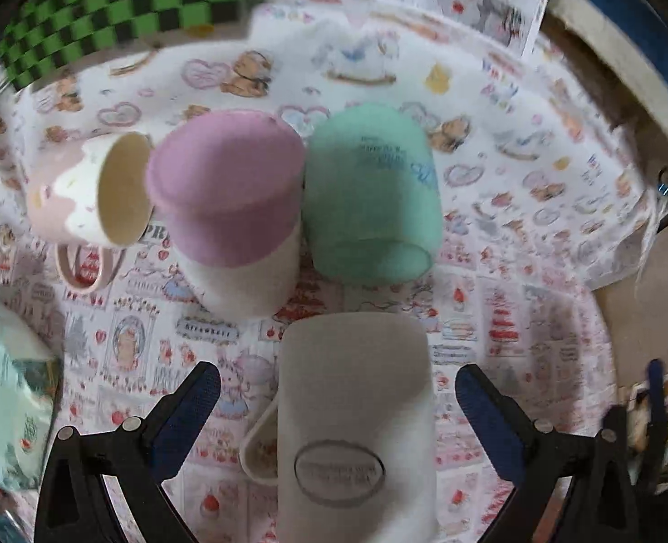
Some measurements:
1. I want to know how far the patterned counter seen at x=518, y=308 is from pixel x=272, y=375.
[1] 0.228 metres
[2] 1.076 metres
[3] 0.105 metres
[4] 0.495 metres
[1] 0.228 metres
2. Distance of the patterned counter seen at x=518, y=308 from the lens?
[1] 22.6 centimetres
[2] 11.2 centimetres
[1] 22.6 centimetres
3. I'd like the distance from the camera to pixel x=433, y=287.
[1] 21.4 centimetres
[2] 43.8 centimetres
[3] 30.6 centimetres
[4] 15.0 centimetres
[1] 21.4 centimetres
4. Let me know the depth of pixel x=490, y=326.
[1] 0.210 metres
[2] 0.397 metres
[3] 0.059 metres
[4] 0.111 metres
[1] 0.210 metres
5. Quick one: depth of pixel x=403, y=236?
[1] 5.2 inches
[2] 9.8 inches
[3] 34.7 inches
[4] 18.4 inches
[1] 5.2 inches
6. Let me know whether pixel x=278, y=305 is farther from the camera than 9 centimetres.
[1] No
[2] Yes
[2] Yes
